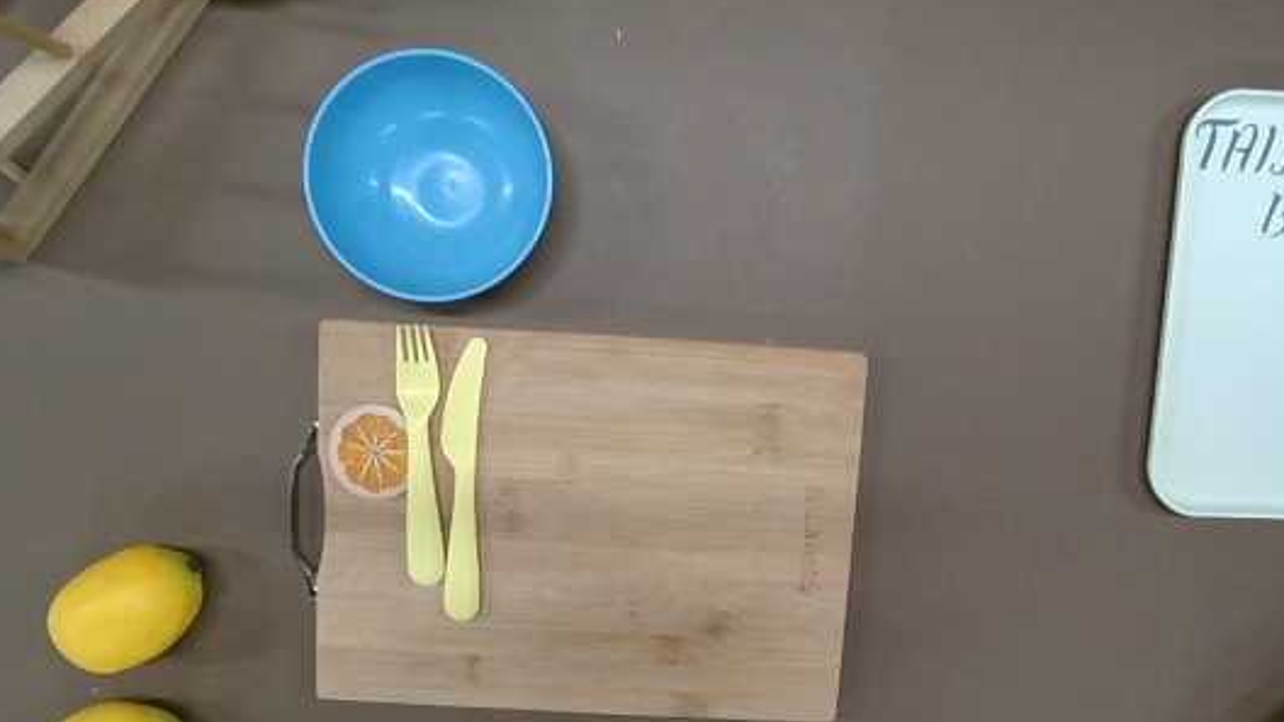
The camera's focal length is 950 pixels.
To fit around the orange near (373, 429), the fingers should spread 5 cm.
The z-distance from the camera to the cutting board near (665, 477) is 58 cm.
